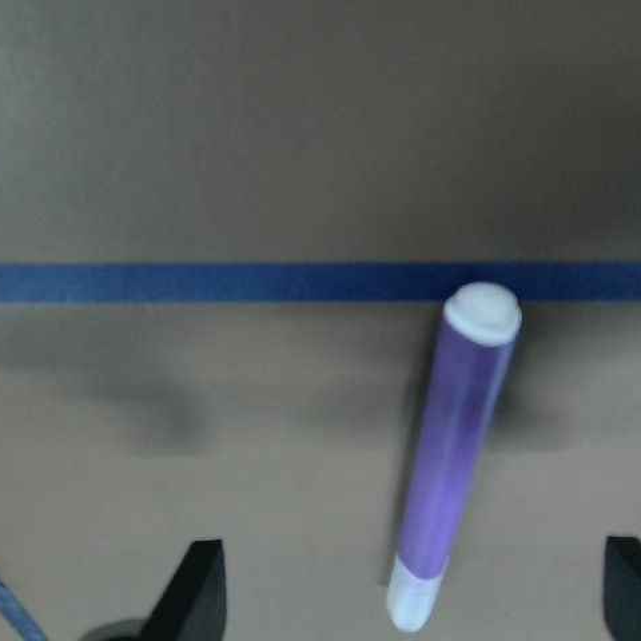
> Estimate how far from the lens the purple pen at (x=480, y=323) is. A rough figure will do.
The purple pen at (x=480, y=323) sits about 5 inches away.
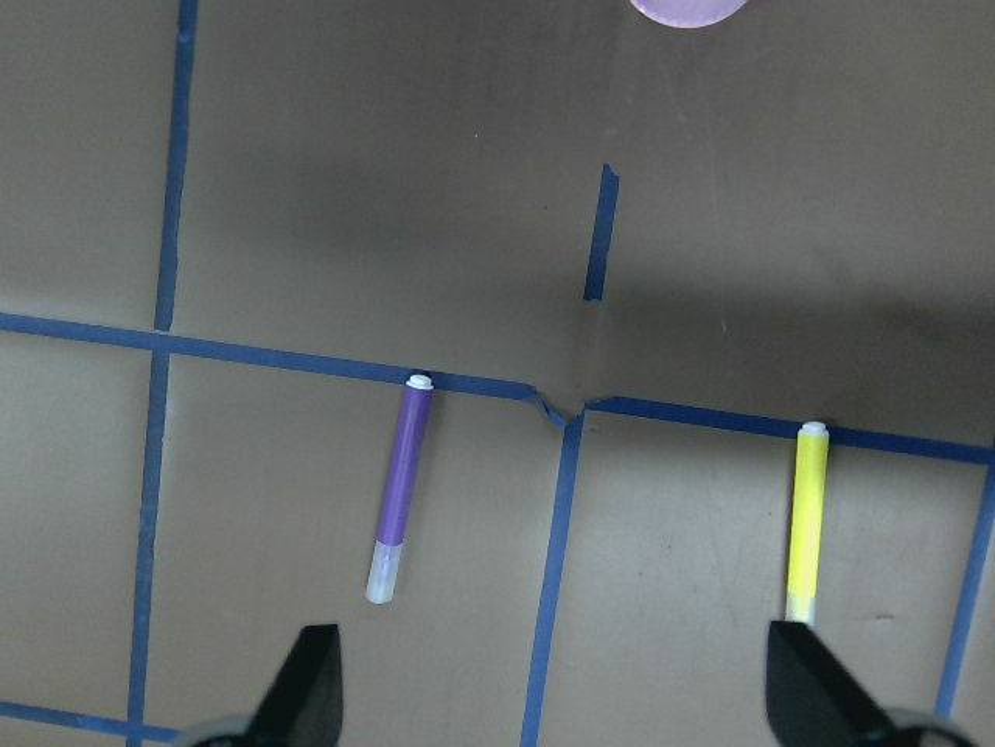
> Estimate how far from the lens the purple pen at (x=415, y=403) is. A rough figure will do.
The purple pen at (x=415, y=403) sits about 16 inches away.
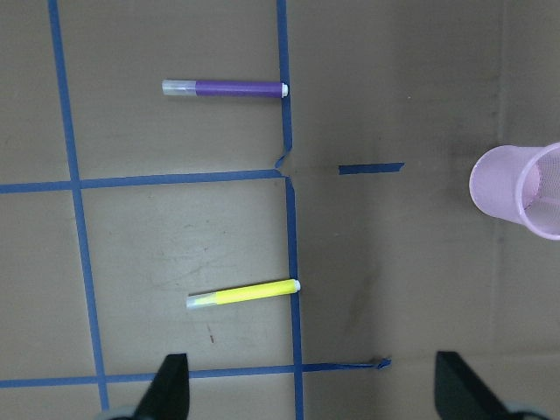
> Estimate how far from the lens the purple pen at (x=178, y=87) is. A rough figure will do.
The purple pen at (x=178, y=87) sits about 17 inches away.
